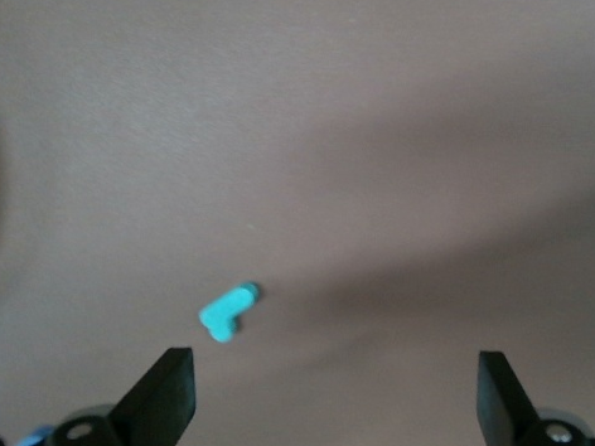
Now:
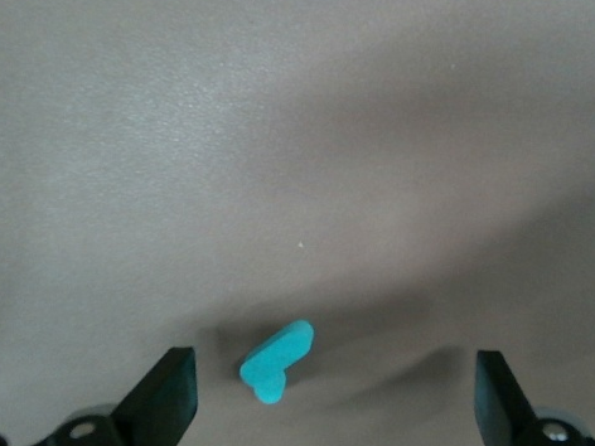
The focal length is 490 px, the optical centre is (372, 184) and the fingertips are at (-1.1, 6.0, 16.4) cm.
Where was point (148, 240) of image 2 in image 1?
[138, 216]
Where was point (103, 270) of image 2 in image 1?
[104, 236]
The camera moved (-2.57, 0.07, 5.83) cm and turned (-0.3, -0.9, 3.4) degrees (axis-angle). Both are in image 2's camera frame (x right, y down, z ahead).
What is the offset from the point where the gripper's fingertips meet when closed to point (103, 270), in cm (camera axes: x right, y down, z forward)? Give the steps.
In image 1: (104, 236)
Lens distortion: small
Without the rotation = (104, 236) rotated by (0.3, 0.9, -3.4) degrees = (118, 248)
Shift in y = 248 - 270 = -22 px
Pixels from centre = 248 - 184 = 64 px
Depth = (focal length * move down - pixels from centre * move ahead) / shift = (490 * 0.07 - 64 * 5.83) / (-22) = (34.3 - 373.12) / (-22) = -338.82 / (-22) = 15.4 cm
Right of the camera = (x - centre x) * depth / focal length = (103 - 372) * 15.4 / 490 = -8.5 cm
Down from the camera = (y - centre y) * depth / focal length = (270 - 184) * 15.4 / 490 = 2.7 cm
Offset = (right, down, depth) - fingertips = (-8.5, 2.7, 15.4) - (-1.1, 6.0, 16.4) = (-7.4, -3.3, -1.0) cm
Between the fingers? no
